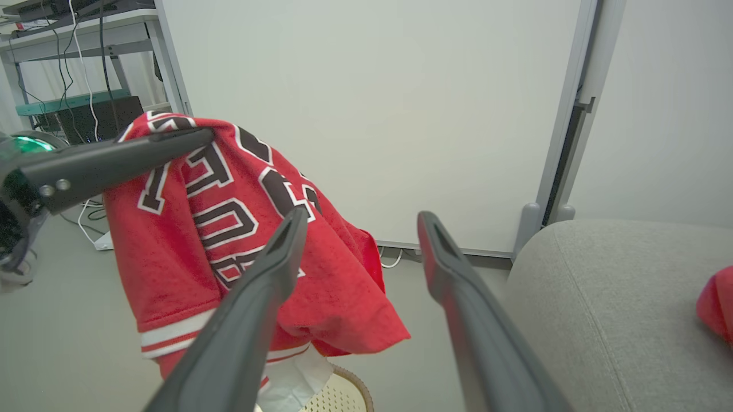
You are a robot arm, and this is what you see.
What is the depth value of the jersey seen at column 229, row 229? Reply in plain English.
Depth: 154 millimetres.
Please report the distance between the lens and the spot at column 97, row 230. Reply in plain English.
It's roughly 1184 millimetres from the lens.
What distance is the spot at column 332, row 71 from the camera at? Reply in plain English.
668 millimetres from the camera.
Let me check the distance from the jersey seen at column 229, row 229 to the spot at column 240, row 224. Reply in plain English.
About 7 millimetres apart.
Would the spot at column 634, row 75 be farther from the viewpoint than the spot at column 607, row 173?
Nope.
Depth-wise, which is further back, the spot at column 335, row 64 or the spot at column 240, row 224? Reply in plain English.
It's the spot at column 335, row 64.
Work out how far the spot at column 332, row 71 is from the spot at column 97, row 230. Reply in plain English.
Roughly 1291 millimetres in a straight line.
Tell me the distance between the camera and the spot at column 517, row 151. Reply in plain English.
Depth: 655 millimetres.
